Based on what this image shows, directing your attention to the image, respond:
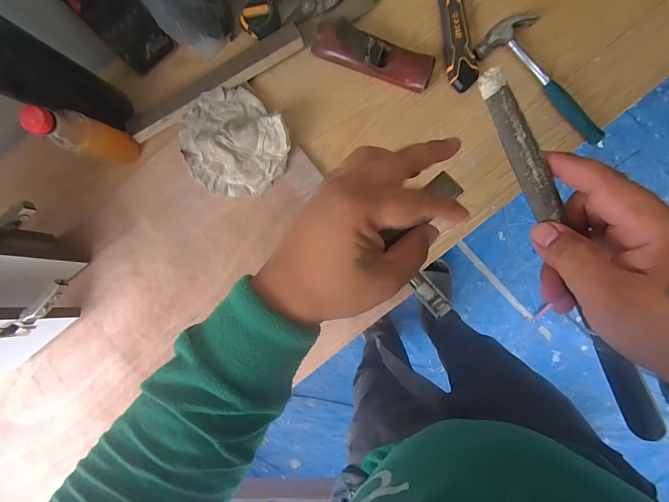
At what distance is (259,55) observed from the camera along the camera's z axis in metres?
0.50

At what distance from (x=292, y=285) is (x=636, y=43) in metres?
0.72

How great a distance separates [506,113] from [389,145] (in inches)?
14.77

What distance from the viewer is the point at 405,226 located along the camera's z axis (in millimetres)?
193

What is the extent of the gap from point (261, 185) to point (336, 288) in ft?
1.29

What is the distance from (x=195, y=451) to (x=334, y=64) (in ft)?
1.82

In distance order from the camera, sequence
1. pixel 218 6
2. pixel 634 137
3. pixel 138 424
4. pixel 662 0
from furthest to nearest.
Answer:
pixel 634 137 → pixel 662 0 → pixel 218 6 → pixel 138 424

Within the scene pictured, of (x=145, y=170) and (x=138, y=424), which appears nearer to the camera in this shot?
(x=138, y=424)

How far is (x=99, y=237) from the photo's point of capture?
563 millimetres

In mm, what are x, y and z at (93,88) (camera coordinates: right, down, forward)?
(-345, -233, 465)

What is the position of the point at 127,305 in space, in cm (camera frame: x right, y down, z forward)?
(-35.8, 9.4, 56.1)

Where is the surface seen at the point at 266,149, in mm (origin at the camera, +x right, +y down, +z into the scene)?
(-110, -164, 522)

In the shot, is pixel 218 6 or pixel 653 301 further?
pixel 218 6

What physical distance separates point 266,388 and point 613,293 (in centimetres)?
20.1

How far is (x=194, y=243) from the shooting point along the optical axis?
55.3cm

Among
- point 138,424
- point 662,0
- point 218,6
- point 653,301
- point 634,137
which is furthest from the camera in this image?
point 634,137

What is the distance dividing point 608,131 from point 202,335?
149.7 centimetres

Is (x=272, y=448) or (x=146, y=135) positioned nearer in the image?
(x=146, y=135)

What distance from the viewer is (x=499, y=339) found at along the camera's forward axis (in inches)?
45.61

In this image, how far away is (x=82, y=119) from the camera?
42.9cm

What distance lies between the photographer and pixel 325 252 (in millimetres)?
188

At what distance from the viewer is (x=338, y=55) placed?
51.5 cm

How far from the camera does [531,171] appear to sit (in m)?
0.20
